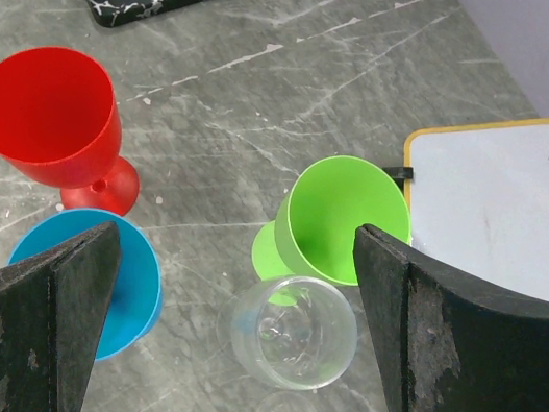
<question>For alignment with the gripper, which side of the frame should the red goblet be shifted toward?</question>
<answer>Right.</answer>
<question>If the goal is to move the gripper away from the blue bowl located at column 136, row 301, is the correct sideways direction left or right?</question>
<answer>Right.</answer>
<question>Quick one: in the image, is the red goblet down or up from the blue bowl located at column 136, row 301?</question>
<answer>Up.</answer>
